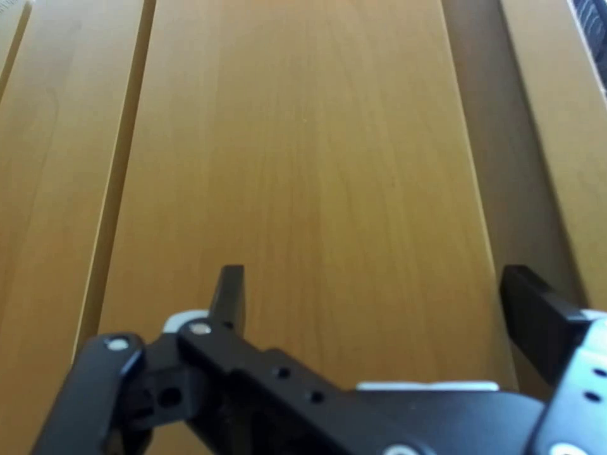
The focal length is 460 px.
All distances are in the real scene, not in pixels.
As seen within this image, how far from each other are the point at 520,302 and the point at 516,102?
8.4 cm

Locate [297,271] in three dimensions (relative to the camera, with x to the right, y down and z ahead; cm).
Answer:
(-0.3, 1.9, 20.4)

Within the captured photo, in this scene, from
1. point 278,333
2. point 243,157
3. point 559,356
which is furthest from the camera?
point 243,157

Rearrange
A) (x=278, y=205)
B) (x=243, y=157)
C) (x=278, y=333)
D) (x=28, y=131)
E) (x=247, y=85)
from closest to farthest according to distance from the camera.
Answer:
(x=278, y=333), (x=278, y=205), (x=243, y=157), (x=247, y=85), (x=28, y=131)

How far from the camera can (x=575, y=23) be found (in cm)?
18.4

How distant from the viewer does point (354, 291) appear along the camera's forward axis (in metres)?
0.187

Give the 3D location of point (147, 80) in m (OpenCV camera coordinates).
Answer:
(-0.113, -0.106, 0.330)

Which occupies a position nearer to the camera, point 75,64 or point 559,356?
point 559,356

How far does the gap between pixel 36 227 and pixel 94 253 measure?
82mm

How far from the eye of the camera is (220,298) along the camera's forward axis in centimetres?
13.1

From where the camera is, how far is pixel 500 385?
14.9 cm

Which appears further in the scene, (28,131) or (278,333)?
(28,131)

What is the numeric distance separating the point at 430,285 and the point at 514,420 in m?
0.086

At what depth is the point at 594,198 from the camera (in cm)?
15.7

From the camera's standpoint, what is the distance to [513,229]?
0.171 meters

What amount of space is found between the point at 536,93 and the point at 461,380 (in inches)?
4.32

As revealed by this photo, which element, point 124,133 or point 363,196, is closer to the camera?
point 363,196

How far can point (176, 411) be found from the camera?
114 millimetres

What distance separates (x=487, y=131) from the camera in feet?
0.620

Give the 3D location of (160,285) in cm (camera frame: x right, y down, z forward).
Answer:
(-7.6, 3.1, 24.3)

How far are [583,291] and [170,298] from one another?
0.180 m

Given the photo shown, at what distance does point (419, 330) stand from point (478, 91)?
0.103 meters

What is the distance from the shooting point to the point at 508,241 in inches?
6.70
